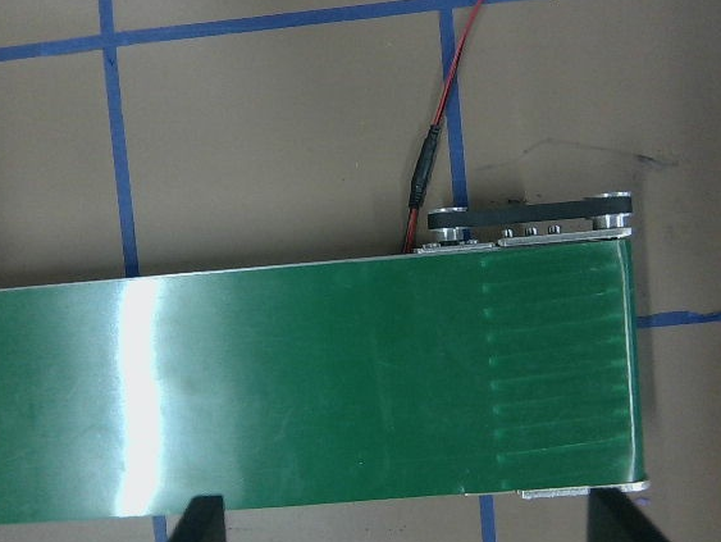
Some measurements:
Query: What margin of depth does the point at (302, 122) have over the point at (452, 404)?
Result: approx. 61 millimeters
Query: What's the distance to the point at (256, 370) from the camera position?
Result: approx. 373 millimeters
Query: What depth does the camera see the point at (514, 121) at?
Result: approx. 424 millimeters
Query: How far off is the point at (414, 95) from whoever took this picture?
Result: approx. 425 millimeters
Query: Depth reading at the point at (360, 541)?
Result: approx. 438 millimeters
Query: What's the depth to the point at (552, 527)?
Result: approx. 433 millimeters
